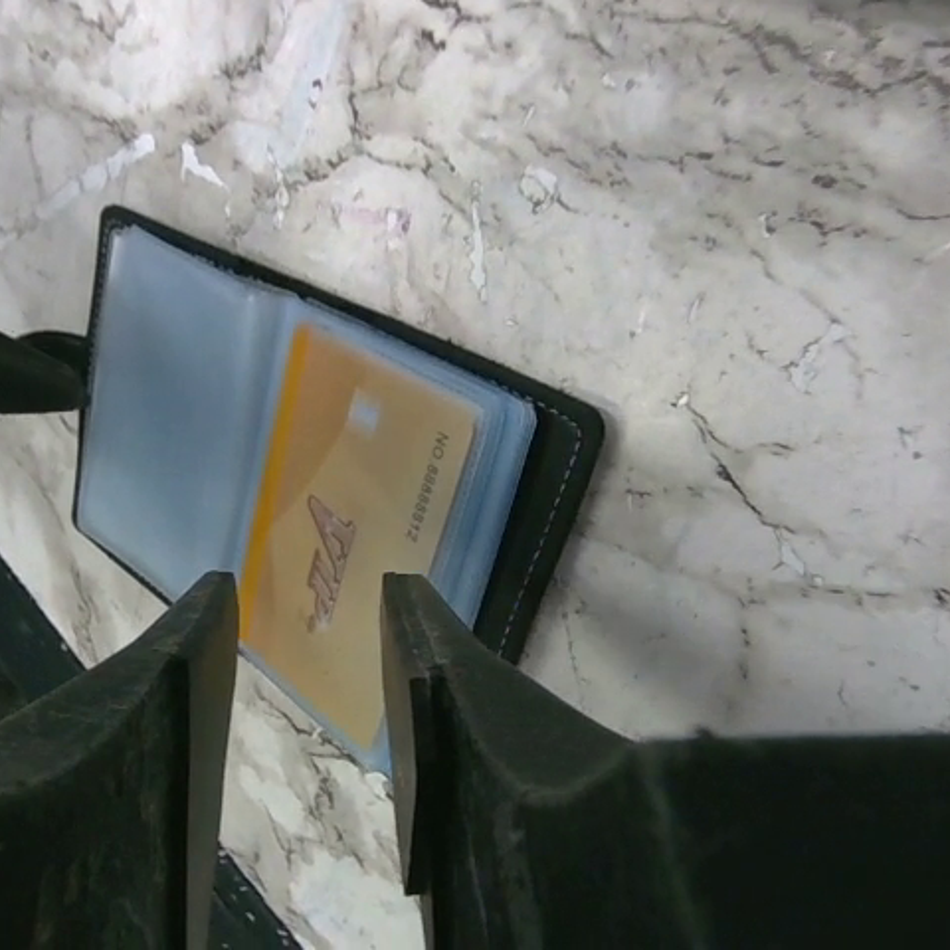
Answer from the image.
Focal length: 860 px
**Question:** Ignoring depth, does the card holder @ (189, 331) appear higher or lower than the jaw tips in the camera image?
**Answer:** higher

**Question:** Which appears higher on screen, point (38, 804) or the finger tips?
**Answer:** the finger tips

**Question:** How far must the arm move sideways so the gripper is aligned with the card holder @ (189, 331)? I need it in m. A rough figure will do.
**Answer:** 0.03 m to the left

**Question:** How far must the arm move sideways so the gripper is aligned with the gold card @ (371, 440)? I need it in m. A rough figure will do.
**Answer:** 0.01 m to the right

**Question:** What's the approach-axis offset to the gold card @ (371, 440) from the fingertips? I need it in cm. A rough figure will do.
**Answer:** 4 cm

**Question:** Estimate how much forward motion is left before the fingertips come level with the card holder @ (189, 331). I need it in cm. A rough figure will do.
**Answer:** 9 cm

